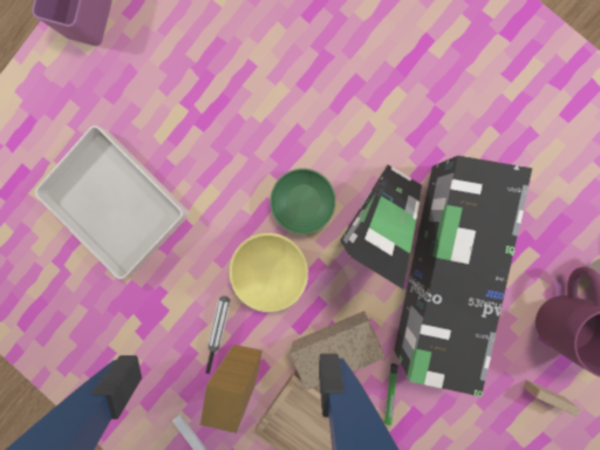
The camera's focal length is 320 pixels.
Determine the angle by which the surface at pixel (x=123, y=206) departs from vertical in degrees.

90°

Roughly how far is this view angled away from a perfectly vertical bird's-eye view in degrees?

5°

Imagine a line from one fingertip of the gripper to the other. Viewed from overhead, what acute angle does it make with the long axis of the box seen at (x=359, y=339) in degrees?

24°

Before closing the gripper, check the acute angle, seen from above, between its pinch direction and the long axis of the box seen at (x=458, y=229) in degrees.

79°

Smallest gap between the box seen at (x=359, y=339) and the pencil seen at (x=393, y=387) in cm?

2.9cm

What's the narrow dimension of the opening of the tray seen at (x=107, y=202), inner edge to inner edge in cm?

12.5cm

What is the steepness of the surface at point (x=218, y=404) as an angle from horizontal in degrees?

0°

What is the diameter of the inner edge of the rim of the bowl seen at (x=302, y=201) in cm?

8.0cm

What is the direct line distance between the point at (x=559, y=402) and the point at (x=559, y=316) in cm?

11.0cm

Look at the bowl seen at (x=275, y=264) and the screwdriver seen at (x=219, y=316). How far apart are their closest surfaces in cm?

2.5cm

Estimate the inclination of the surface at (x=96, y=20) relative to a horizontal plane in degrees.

90°

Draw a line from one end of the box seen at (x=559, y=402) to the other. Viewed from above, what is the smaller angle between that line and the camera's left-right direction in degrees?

24°

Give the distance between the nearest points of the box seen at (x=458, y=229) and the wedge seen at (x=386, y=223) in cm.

0.7cm

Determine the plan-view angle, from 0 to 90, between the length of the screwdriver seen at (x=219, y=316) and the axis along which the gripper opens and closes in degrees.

76°

